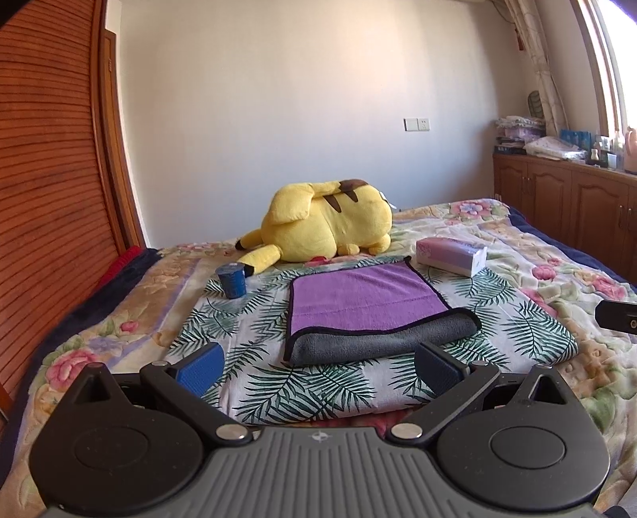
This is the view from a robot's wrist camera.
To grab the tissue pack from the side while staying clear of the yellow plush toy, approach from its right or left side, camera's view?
right
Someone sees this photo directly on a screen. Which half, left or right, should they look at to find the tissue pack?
right
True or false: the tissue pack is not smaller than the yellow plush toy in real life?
false
